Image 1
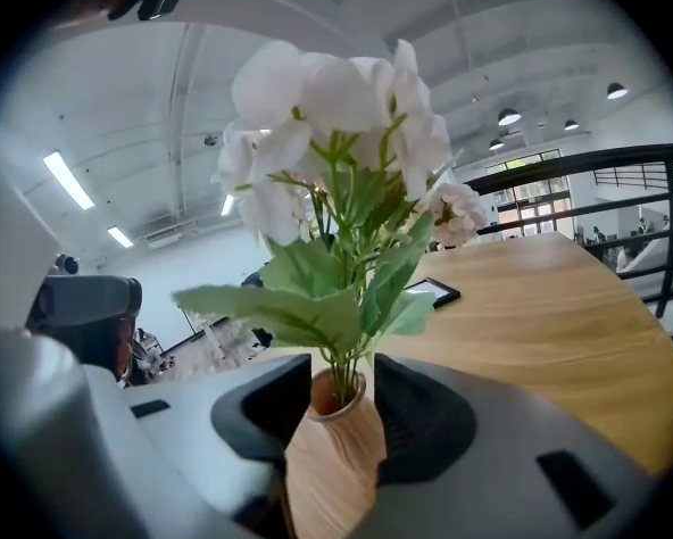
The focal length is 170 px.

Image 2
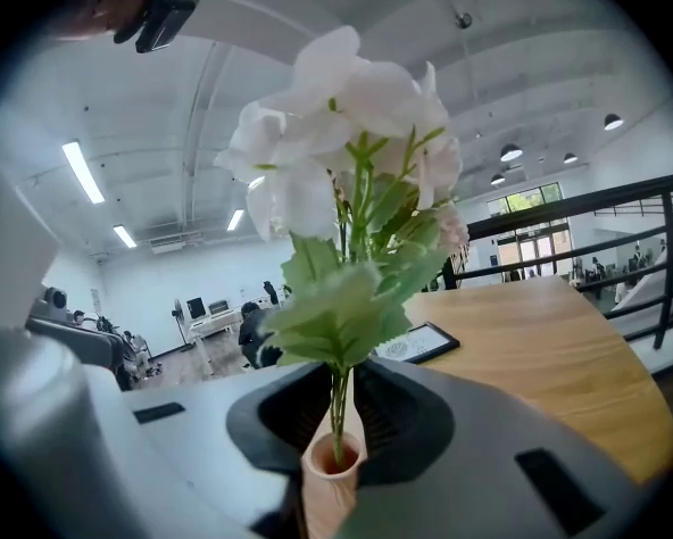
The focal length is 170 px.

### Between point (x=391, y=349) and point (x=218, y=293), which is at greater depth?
point (x=218, y=293)

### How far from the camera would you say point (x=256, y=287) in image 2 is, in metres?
~5.11 meters

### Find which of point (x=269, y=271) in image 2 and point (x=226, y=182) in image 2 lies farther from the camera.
point (x=269, y=271) in image 2

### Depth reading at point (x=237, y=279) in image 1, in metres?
~4.79 meters

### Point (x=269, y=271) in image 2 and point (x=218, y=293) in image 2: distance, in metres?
~1.70 meters

